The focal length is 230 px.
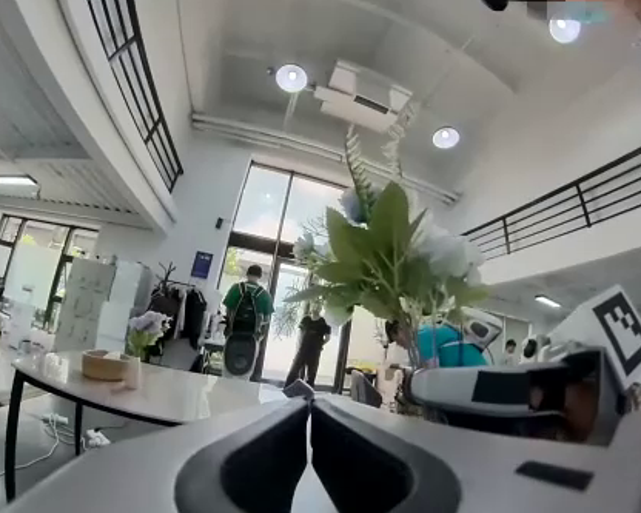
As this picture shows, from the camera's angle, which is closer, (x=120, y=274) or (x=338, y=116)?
(x=120, y=274)

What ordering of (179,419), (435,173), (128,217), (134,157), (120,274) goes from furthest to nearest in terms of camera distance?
(435,173) > (128,217) > (120,274) > (134,157) > (179,419)

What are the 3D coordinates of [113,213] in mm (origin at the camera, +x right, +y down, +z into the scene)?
(-3795, -908, 3407)

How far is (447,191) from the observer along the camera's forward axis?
5388mm

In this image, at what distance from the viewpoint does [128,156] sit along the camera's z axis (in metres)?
2.084

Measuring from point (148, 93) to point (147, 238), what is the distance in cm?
235.7

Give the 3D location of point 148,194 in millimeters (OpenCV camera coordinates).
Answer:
(-2346, -912, 2738)

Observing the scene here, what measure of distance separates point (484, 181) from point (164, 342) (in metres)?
6.848

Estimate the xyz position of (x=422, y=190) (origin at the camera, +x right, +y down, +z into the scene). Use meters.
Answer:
(2.475, -1.633, 5.417)

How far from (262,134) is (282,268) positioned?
9.099 ft

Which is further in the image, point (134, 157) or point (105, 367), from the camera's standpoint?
point (134, 157)

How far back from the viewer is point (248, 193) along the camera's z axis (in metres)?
4.640

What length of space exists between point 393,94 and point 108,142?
431.1cm

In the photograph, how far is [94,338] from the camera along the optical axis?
2.462 metres

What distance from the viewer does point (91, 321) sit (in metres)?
2.513

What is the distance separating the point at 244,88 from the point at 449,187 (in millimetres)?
5375

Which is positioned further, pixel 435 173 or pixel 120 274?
pixel 435 173

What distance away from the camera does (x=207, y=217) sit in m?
3.984

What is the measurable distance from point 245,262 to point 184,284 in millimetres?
1206

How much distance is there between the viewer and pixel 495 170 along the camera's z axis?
435.9cm

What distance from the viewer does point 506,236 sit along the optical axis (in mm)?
3909

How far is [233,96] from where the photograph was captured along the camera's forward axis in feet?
14.939

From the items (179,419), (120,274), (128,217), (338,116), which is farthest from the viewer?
(338,116)
